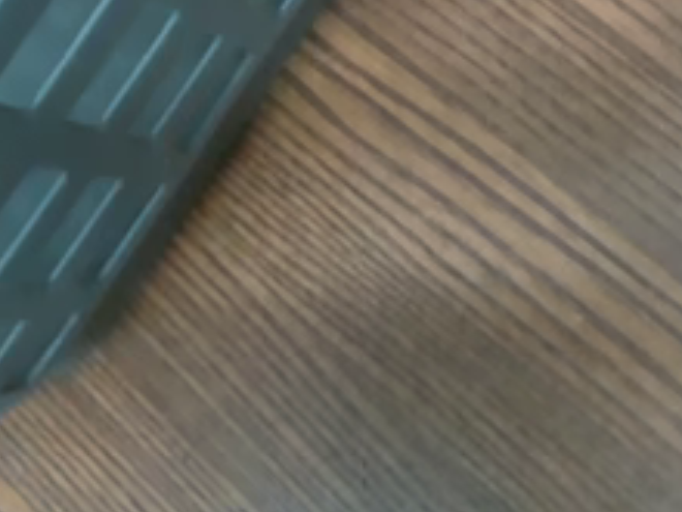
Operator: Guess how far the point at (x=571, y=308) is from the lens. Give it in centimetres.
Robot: 25.0 cm
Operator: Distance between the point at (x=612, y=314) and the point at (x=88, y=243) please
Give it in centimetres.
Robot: 12.5 cm
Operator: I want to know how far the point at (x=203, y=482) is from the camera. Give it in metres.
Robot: 0.279 m
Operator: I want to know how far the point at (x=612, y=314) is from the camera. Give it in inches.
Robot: 9.7 in
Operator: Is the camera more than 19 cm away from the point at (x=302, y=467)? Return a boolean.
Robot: true
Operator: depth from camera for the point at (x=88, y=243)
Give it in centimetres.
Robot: 22.3 cm
